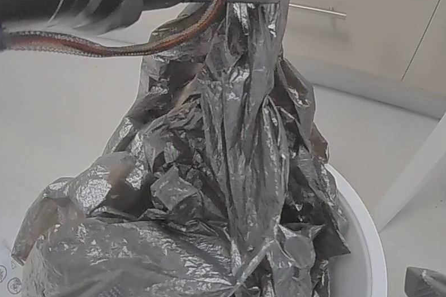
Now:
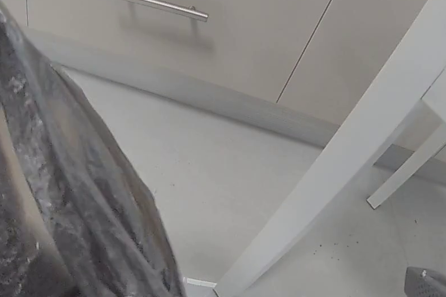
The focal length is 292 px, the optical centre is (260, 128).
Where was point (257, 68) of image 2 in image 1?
[385, 53]
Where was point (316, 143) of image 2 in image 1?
[433, 115]
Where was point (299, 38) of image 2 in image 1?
[418, 26]
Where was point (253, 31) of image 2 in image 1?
[381, 24]
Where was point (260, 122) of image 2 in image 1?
[385, 99]
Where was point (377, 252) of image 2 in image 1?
out of view
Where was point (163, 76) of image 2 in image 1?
[302, 64]
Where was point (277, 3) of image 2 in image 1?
[398, 0]
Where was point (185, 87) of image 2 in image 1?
[322, 72]
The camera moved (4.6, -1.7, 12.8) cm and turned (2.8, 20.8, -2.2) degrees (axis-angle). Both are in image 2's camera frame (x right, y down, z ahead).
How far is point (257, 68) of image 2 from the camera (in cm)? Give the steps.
In image 1: (385, 53)
Lens distortion: too large to triangulate
Depth by eye ≈ 46.1 cm
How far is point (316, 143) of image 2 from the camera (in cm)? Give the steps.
In image 1: (433, 115)
Lens distortion: too large to triangulate
Depth by eye ≈ 65.1 cm
